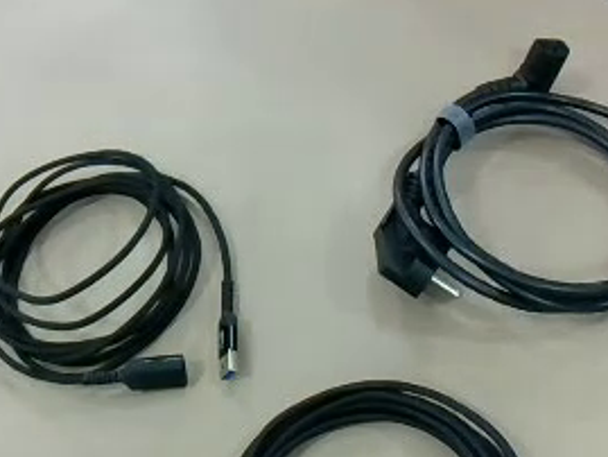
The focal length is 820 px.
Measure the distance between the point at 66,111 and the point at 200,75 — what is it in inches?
3.75

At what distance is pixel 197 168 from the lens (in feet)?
1.627

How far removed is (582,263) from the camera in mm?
424

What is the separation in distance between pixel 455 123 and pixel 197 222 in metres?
0.158

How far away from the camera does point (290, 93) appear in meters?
0.517

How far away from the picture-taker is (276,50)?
53.8cm

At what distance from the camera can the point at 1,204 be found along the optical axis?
1.607 feet

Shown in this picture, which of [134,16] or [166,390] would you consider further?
[134,16]

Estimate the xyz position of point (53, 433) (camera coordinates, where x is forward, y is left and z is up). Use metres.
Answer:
(0.418, 0.136, -0.109)

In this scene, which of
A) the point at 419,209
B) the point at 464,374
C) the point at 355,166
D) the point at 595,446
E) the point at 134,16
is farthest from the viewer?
the point at 134,16

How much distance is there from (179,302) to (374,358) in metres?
0.111

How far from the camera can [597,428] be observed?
37.7 centimetres

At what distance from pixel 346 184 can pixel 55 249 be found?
0.180 meters

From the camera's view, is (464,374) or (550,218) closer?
(464,374)

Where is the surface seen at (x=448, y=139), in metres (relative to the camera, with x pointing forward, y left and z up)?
(0.443, -0.079, 0.050)

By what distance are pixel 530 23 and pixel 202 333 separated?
0.294 metres

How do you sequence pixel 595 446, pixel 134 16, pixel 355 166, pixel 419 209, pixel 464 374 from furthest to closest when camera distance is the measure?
pixel 134 16 → pixel 355 166 → pixel 419 209 → pixel 464 374 → pixel 595 446

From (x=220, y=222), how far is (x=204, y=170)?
0.153 ft

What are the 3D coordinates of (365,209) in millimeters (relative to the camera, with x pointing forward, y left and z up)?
(463, -35, 11)

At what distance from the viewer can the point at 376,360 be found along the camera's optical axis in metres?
0.414

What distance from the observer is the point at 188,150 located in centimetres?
50.5

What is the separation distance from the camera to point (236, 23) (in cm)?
55.9

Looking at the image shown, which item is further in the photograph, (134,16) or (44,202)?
(134,16)
